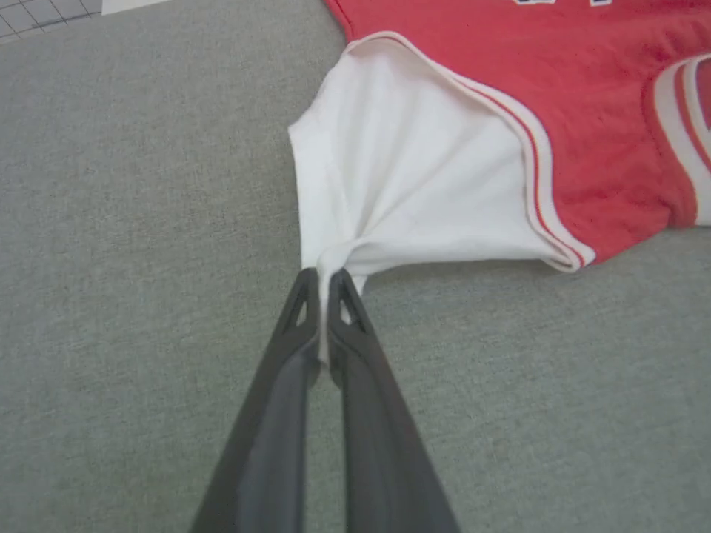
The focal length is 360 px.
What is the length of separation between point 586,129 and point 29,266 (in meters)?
0.27

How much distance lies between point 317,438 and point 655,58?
25.0 centimetres

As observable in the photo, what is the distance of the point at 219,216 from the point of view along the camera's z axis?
6.47 inches

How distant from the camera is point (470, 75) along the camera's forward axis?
17.8 cm

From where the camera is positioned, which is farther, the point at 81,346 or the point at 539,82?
the point at 539,82

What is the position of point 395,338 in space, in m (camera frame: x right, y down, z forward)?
(0.016, 0.029, 0.151)

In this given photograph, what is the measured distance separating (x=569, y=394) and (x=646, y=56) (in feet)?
0.59

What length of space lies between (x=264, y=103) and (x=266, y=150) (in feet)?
0.11

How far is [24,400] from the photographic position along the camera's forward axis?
136 millimetres

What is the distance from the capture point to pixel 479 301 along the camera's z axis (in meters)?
0.16

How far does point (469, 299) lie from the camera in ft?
0.52

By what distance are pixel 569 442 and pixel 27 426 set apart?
0.22m

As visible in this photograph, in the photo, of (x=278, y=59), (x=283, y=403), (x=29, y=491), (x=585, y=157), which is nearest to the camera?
(x=283, y=403)

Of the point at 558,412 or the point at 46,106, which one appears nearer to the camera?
the point at 558,412

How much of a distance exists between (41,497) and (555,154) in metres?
0.26

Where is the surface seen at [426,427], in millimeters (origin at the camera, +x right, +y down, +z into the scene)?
(27, 61, 143)

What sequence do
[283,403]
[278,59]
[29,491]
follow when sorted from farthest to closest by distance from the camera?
[278,59]
[29,491]
[283,403]

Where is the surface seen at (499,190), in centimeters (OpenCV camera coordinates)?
(6.0, -3.2, 15.8)

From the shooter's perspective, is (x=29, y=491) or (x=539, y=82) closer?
(x=29, y=491)

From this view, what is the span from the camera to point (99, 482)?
0.13m

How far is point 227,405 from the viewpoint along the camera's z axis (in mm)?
140

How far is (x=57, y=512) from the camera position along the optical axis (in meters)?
0.13

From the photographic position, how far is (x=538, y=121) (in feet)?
0.54
